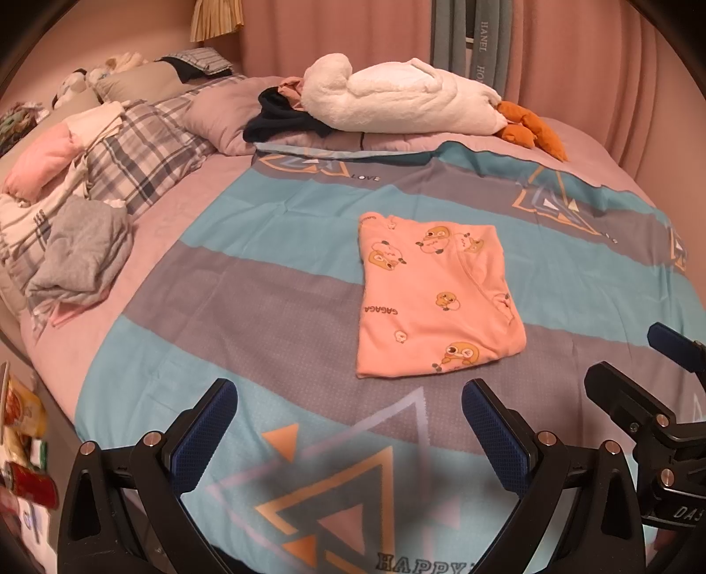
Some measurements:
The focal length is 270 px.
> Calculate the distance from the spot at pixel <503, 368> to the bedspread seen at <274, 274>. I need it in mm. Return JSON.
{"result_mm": 295}
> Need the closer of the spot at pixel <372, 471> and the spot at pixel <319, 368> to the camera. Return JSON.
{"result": "spot at pixel <372, 471>"}
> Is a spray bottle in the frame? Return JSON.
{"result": false}
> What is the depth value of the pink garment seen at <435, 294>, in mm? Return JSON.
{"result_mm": 282}
